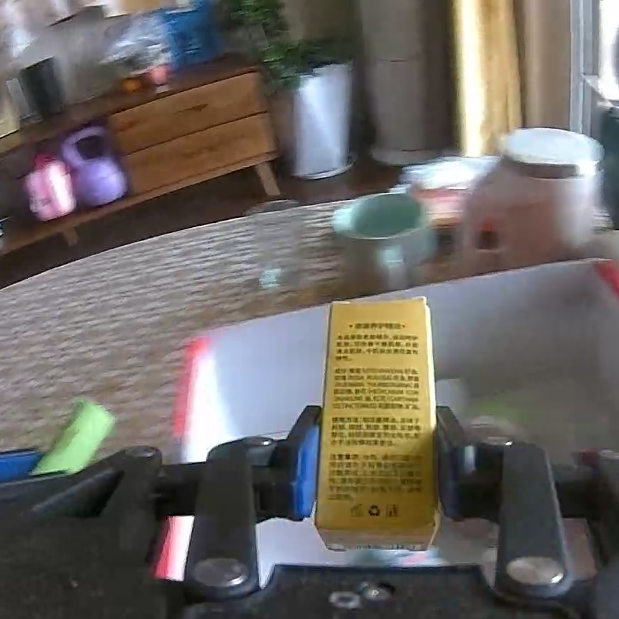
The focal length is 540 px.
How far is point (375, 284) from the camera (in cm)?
47.6
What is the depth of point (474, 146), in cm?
165.5
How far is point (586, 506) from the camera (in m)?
0.085
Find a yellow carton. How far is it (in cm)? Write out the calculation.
Pixel: (378, 414)
Opposite edges: (321, 423), (436, 423)
Span in the image = 436 - 321 = 115 px
Real span: about 2.7 cm
Distance = focal length * real span / span in the image = 540 * 2.7 / 115 = 12.7 cm
